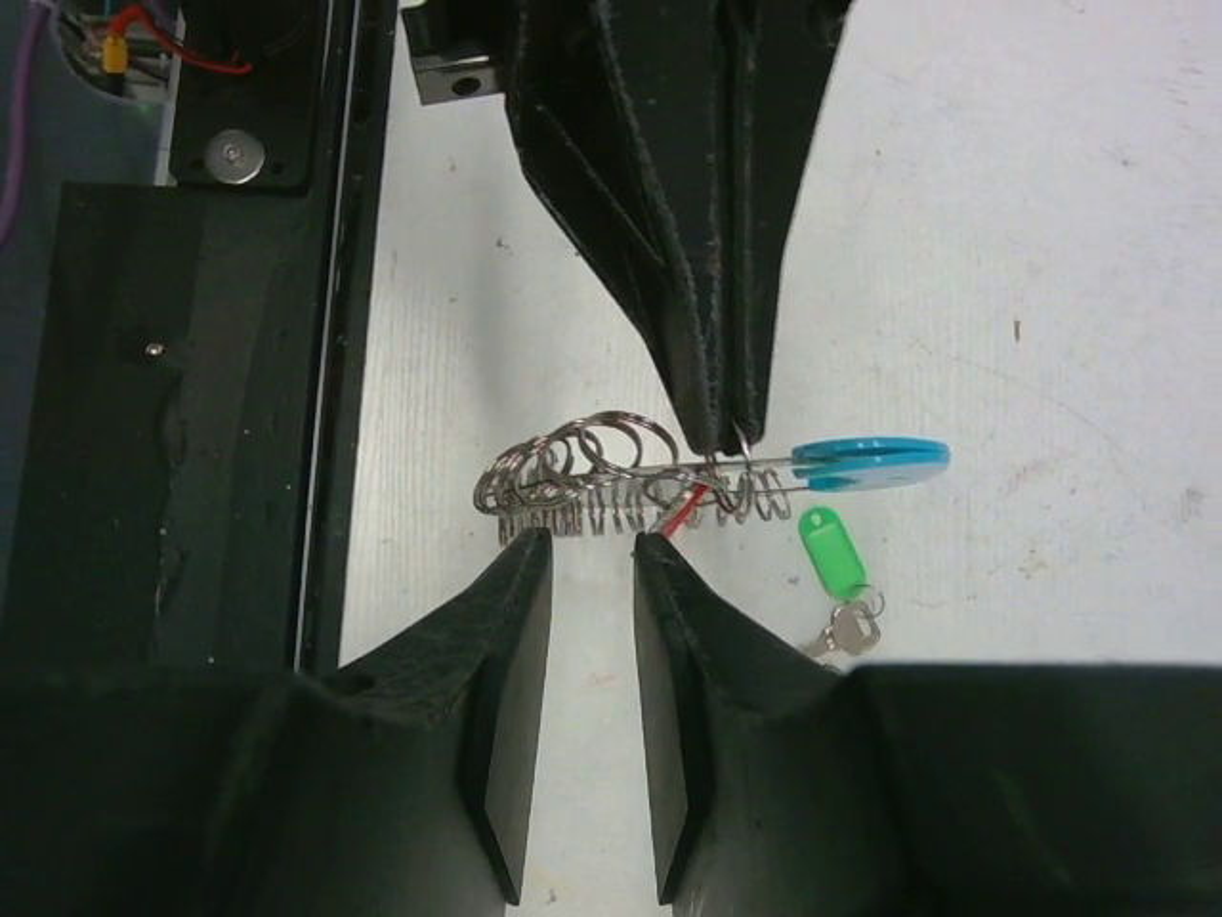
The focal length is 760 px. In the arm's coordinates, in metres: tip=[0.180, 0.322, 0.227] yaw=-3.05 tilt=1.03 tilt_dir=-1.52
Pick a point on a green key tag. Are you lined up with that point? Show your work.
Green key tag: at (825, 535)
Where the gripper would land, going straight down: (567, 567)
Error right in the image ≈ 0.131 m
Error up in the image ≈ 0.016 m
Image right, in the arm's axes = (cos(yaw), sin(yaw)) = (cos(-3.05), sin(-3.05)) = (-0.996, -0.091)
Image up, in the arm's axes = (-sin(yaw), cos(yaw)) = (0.091, -0.996)
Move = error right × image right + error up × image up = 0.131 × (-0.996, -0.091) + 0.016 × (0.091, -0.996) = (-0.129, -0.028) m
Target = tip + move = (0.180, 0.322) + (-0.129, -0.028) = (0.051, 0.294) m
Distance to move = √((-0.129)² + (-0.028)²) = 0.132 m
Lined up (within 0.02 m)? 0.132 ≥ 0.02, so no
